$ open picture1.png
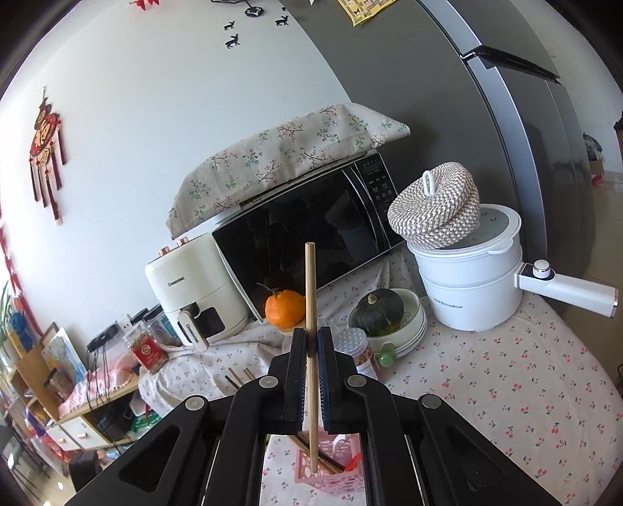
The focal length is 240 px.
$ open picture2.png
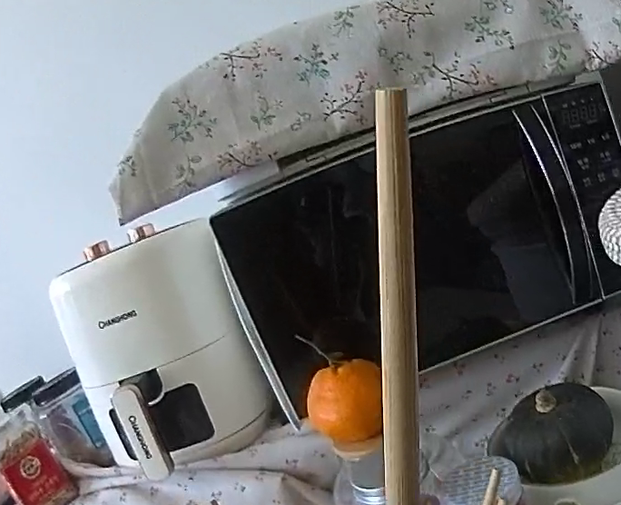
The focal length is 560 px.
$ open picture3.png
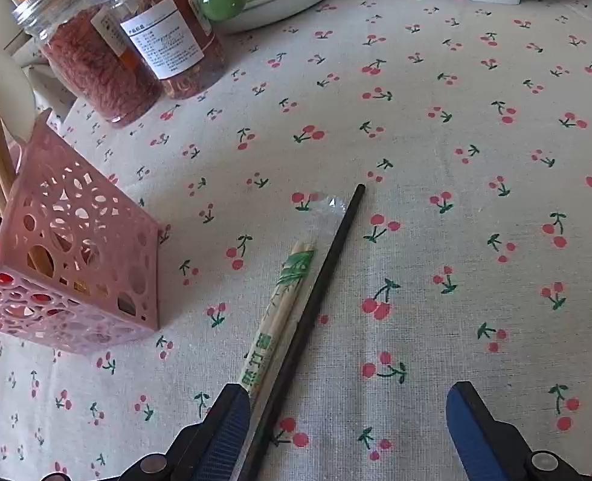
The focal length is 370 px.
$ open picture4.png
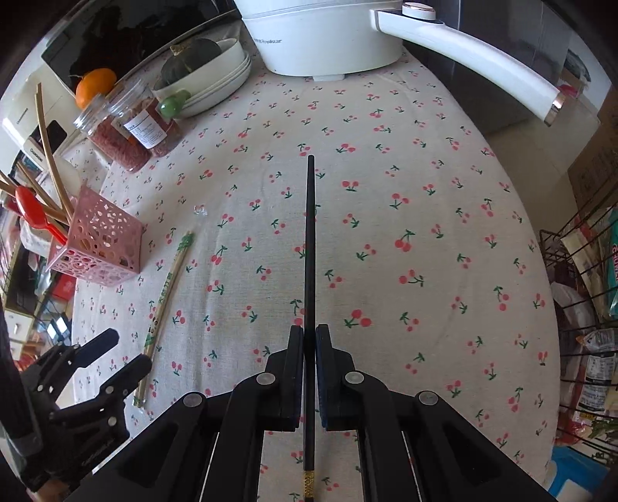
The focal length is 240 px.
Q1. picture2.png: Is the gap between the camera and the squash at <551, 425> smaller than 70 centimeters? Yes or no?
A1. yes

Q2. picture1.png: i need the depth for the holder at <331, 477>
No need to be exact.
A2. ~19 centimeters

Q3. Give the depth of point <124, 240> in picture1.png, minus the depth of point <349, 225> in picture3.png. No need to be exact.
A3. 56 centimeters

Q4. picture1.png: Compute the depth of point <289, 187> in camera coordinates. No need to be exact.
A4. ~51 centimeters

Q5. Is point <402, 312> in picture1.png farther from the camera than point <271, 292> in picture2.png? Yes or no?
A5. no

